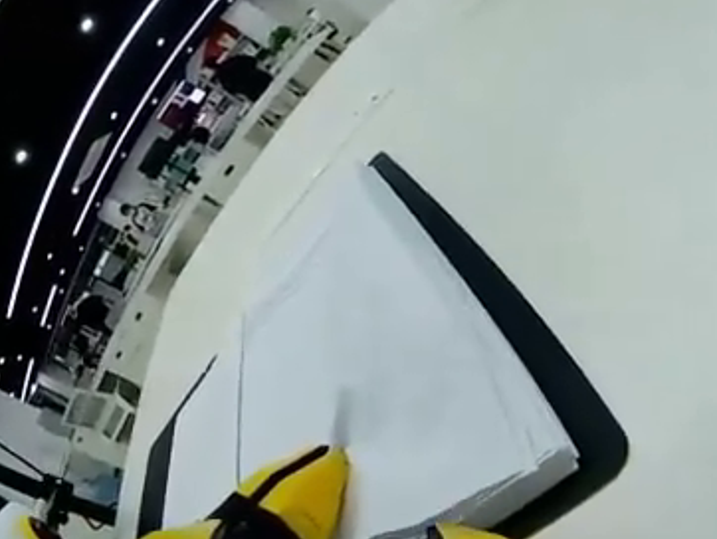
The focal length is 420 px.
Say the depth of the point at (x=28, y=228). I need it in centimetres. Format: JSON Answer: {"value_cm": 414.6}
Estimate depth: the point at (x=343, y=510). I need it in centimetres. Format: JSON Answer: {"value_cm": 15.2}
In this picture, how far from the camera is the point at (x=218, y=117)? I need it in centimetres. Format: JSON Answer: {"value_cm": 434.8}
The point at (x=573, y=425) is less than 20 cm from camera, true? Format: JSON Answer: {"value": true}
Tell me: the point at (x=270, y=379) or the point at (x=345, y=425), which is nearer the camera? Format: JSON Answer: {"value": "point at (x=345, y=425)"}
